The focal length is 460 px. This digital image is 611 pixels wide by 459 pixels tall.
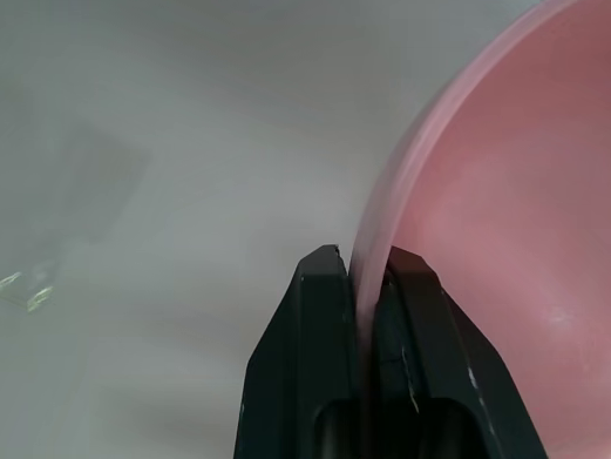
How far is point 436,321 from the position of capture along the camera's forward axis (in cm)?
6.6

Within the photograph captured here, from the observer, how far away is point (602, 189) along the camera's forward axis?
0.12 meters

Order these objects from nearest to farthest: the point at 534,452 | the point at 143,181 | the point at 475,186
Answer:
1. the point at 534,452
2. the point at 475,186
3. the point at 143,181

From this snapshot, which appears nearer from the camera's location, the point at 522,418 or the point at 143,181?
the point at 522,418

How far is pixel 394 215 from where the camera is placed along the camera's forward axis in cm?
7.2

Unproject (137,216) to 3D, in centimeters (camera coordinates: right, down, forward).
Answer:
(-6.1, -0.5, 16.8)

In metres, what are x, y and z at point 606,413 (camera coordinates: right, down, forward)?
(0.085, 0.052, 0.131)

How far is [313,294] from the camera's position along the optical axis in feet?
0.23

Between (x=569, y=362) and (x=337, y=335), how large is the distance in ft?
0.31

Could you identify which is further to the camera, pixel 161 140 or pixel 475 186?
pixel 161 140

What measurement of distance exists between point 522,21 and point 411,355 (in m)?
0.05

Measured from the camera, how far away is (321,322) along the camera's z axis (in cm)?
6.6

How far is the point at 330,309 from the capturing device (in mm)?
68

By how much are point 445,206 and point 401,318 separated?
0.05 meters

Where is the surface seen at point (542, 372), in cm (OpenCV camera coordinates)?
(6.3, 3.8, 12.4)

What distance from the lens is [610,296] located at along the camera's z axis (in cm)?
12.5

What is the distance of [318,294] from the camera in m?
0.07

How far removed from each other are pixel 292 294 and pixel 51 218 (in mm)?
123

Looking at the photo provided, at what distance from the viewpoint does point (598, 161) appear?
116 millimetres

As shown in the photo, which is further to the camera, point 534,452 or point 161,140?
point 161,140

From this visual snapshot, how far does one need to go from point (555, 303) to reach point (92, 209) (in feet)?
0.49

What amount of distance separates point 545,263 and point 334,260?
0.07 metres

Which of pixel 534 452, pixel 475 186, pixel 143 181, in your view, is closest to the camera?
pixel 534 452
